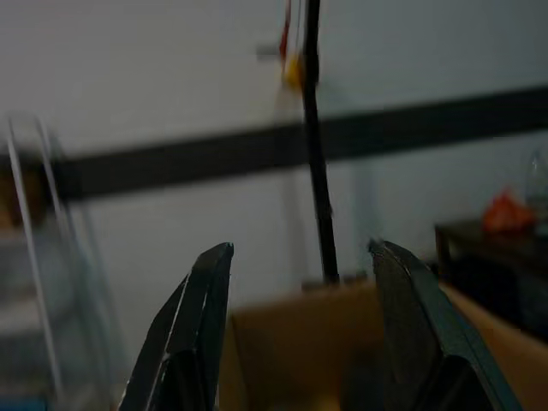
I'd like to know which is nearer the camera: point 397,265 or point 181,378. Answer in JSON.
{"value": "point 181,378"}

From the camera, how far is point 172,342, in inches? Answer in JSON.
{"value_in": 2.7}

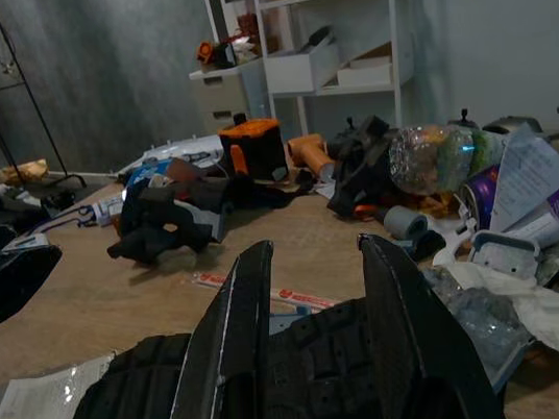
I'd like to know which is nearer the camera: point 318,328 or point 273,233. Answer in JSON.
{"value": "point 318,328"}

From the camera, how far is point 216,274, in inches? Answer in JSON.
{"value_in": 17.0}

